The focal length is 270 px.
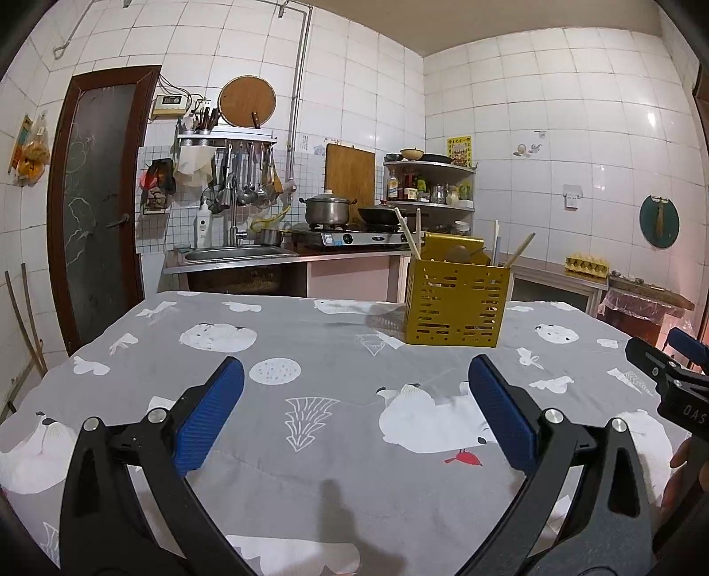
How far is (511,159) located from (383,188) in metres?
1.060

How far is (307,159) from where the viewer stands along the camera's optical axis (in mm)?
1659

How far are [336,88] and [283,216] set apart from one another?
1.058 metres

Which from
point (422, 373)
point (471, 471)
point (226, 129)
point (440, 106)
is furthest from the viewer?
point (440, 106)

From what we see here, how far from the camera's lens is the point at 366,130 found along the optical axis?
1886 mm

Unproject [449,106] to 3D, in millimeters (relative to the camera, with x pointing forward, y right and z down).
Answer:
(2002, 861, -1592)

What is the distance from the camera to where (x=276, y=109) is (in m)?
1.439

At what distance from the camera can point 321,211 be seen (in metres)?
1.411

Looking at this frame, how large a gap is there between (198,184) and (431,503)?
151.5 centimetres

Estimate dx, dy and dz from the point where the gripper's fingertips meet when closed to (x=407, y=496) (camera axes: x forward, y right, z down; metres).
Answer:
(0.018, 0.038, 0.117)

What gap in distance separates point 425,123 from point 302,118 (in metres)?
1.311

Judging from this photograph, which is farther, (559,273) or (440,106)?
(440,106)

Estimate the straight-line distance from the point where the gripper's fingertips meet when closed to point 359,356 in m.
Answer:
0.235

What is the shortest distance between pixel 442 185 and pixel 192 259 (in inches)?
69.85

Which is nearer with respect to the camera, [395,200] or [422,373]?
[422,373]

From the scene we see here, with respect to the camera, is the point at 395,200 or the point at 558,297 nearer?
the point at 558,297

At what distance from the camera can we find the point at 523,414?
6.5 centimetres

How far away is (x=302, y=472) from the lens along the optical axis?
167mm

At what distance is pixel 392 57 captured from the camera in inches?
72.99

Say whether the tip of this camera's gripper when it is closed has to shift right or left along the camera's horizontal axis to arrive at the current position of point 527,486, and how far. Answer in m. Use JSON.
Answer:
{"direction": "right", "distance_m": 0.040}

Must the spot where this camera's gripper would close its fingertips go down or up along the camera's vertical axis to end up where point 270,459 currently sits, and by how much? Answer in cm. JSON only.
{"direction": "down", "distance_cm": 10.4}

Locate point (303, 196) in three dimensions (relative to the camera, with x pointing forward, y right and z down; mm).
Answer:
(1702, -331, -561)

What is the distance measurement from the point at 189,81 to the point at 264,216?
1.014 metres

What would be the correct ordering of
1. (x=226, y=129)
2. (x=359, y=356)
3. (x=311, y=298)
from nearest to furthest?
(x=359, y=356), (x=311, y=298), (x=226, y=129)

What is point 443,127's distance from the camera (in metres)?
2.106

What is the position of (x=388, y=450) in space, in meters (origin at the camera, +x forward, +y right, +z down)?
(0.195, 0.029, 0.140)

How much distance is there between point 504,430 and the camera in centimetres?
7.1
